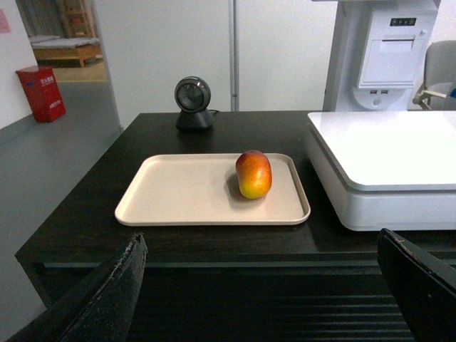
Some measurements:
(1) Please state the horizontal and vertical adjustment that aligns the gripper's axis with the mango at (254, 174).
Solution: Right: 0.02 m and down: 0.16 m.
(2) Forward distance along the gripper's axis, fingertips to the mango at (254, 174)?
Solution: Approx. 0.32 m.
